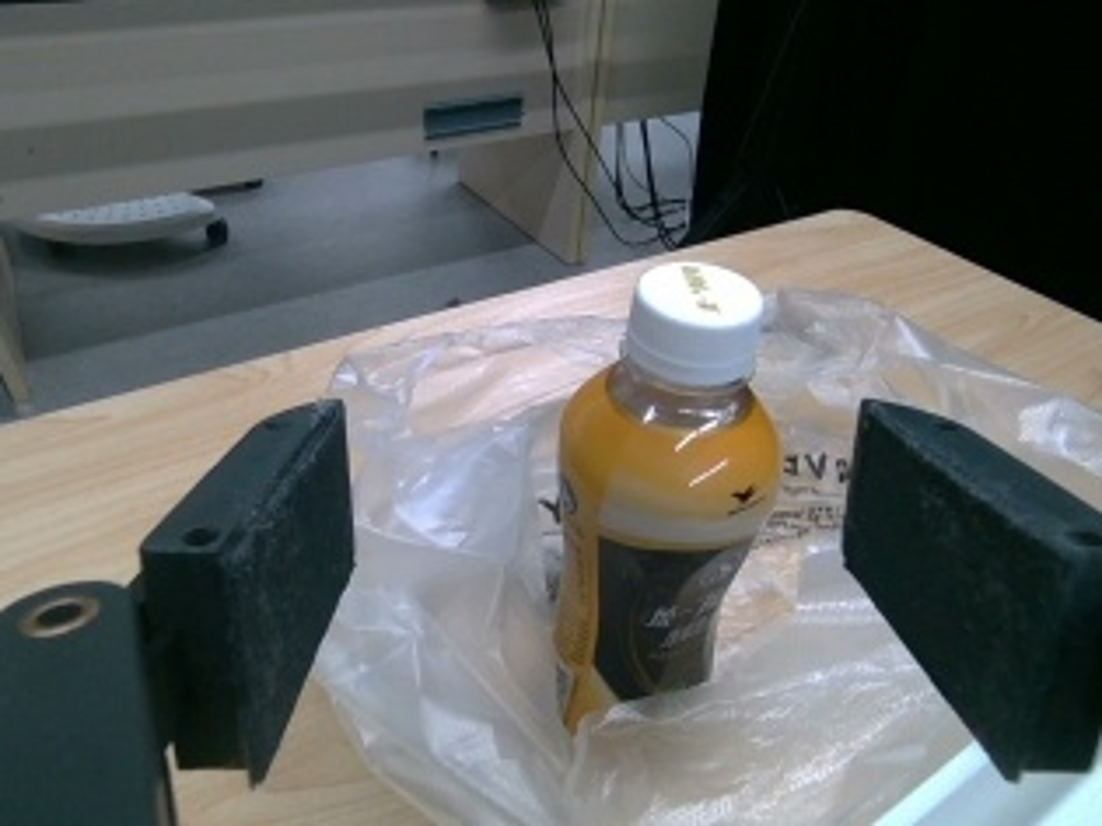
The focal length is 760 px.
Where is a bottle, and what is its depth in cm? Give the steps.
Pixel: (669, 442)
Endpoints: (562, 494), (772, 501)
Apparent size = sqrt((772 - 562)^2 + (501 - 494)^2) = 210 px
Actual size: about 5.1 cm
Distance = focal length * actual size / apparent size = 760 * 5.1 / 210 = 18.5 cm
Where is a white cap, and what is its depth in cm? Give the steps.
Pixel: (694, 302)
Endpoints: (631, 315), (756, 332)
Apparent size = sqrt((756 - 631)^2 + (332 - 315)^2) = 126 px
Actual size: about 2.7 cm
Distance = focal length * actual size / apparent size = 760 * 2.7 / 126 = 16.3 cm
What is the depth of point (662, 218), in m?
1.872
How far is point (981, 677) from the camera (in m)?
0.077
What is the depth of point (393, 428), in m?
0.264
